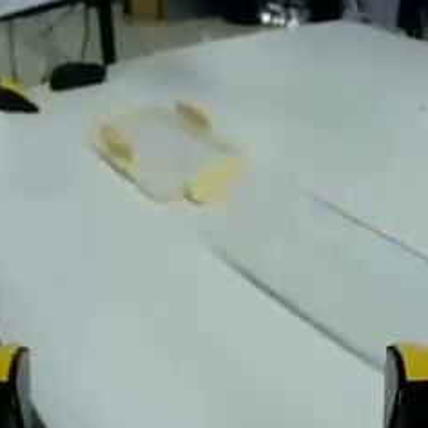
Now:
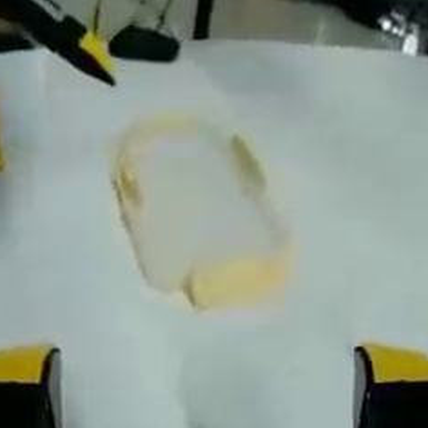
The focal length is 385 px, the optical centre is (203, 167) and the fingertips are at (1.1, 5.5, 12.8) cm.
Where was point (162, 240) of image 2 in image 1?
[155, 173]
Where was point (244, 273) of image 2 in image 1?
[220, 177]
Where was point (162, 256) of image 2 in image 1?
[158, 183]
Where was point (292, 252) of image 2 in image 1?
[251, 159]
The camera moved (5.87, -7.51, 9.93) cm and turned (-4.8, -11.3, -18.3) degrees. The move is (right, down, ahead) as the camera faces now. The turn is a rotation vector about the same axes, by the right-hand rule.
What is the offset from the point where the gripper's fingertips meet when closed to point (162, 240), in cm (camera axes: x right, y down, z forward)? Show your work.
In image 1: (155, 173)
Lens distortion: small
With the camera's turn undone = (155, 173) rotated by (4.8, 11.3, 18.3) degrees = (236, 138)
Parallax in y = 138 − 240 = -102 px
Pixels from centre = 138 − 167 = -29 px
Depth = (focal length × move down − pixels from centre × move ahead) ÷ parallax = (385 × (-7.51) − (-29) × 9.93) ÷ (-102) = (-2891.35 − (-287.97)) ÷ (-102) = -2603.38 ÷ (-102) = 25.5 cm
Right of the camera = (x − centre x) × depth ÷ focal length = (162 − 203) × 25.5 ÷ 385 = -2.7 cm
Down from the camera = (y − centre y) × depth ÷ focal length = (240 − 167) × 25.5 ÷ 385 = 4.8 cm
Offset = (right, down, depth) − fingertips = (-2.7, 4.8, 25.5) − (1.1, 5.5, 12.8) = (-3.8, -0.7, 12.7) cm
If I closed now, would that point be between the fingertips? no
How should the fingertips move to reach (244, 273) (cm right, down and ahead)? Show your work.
In image 1: (220, 177)
Lens distortion: small
With the camera's turn undone = (220, 177) rotated by (4.8, 11.3, 18.3) degrees = (298, 162)
Parallax in y = 162 − 273 = -111 px
Pixels from centre = 162 − 167 = -5 px
Depth = (focal length × move down − pixels from centre × move ahead) ÷ parallax = (385 × (-7.51) − (-5) × 9.93) ÷ (-111) = (-2891.35 − (-49.65)) ÷ (-111) = -2841.7 ÷ (-111) = 25.6 cm
Right of the camera ≈ 2.9 cm
Down from the camera ≈ 7.3 cm
Offset = (right, down, depth) − fingertips = (2.9, 7.3, 25.6) − (1.1, 5.5, 12.8) = (1.8, 1.8, 12.8) cm
If I closed now, would that point be between the fingertips? no
